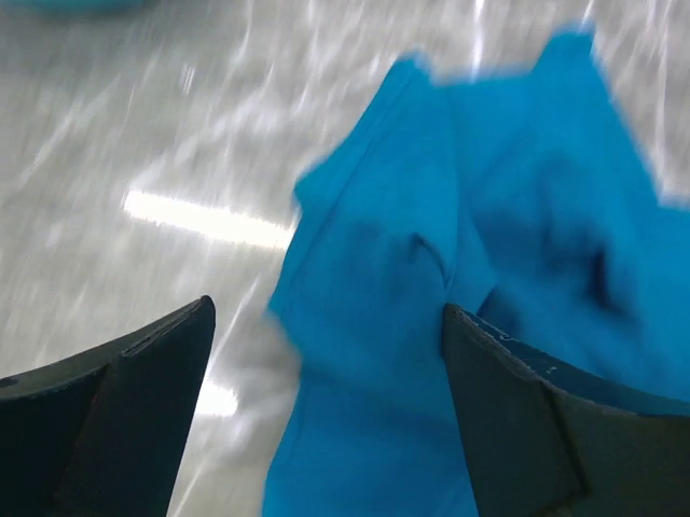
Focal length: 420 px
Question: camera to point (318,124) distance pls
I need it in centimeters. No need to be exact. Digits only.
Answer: 22

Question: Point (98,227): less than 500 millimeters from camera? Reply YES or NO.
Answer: YES

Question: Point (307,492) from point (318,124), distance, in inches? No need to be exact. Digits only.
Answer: 7

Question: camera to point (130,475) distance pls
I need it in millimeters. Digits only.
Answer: 93

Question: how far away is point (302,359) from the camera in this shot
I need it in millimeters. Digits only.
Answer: 207

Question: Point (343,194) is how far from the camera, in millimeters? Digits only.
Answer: 189

